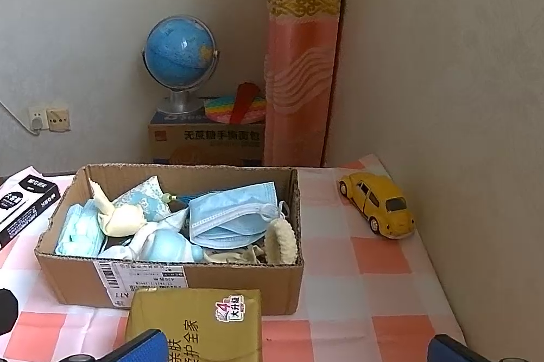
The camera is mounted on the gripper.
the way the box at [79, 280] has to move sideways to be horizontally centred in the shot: right.
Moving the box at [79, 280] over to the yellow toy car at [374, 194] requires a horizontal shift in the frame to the right.
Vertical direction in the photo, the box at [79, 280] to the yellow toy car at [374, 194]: up.
